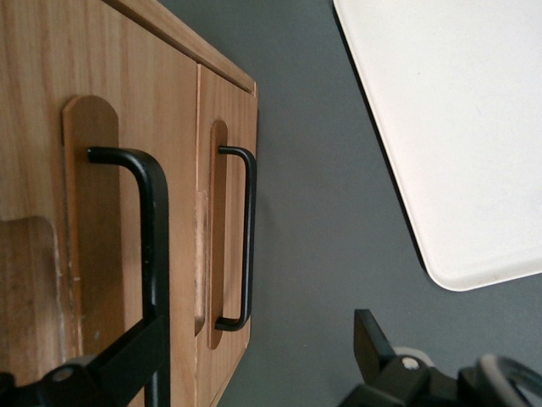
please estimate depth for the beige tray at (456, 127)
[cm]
About 35.5 cm.
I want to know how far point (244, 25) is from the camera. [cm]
About 38.9 cm.
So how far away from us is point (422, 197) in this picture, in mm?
About 374 mm.
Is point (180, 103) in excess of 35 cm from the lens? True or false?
False.
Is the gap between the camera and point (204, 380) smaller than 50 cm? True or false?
True.
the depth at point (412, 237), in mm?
About 384 mm.
